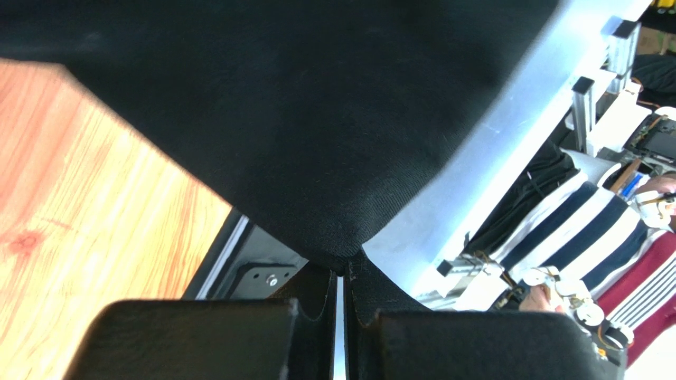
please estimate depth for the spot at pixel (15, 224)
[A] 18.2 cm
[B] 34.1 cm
[A]
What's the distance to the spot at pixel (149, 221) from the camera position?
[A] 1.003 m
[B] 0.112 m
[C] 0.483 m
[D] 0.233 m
[D]
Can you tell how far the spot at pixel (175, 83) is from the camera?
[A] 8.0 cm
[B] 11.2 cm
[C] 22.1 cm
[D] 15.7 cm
[D]
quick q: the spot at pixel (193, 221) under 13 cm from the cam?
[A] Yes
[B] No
[B]
